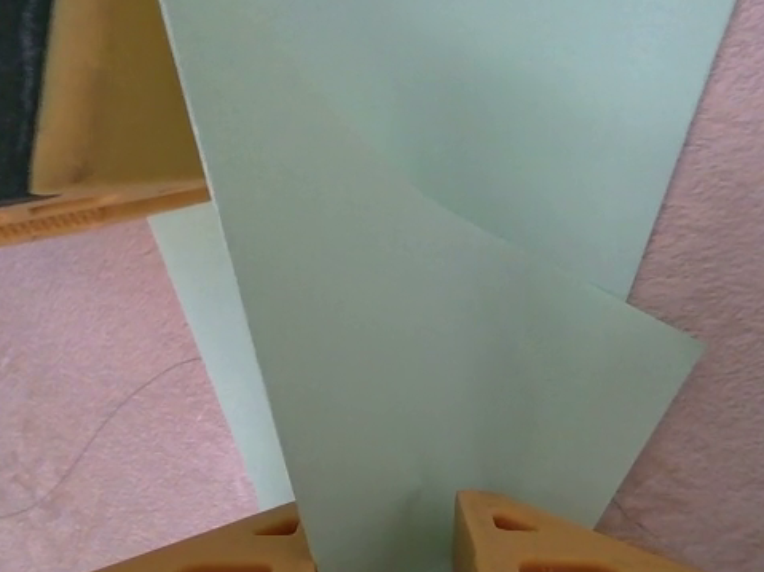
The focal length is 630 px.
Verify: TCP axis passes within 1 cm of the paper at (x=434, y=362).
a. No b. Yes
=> a. No
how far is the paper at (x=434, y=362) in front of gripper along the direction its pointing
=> 7 mm
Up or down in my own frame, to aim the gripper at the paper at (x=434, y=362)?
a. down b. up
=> b. up
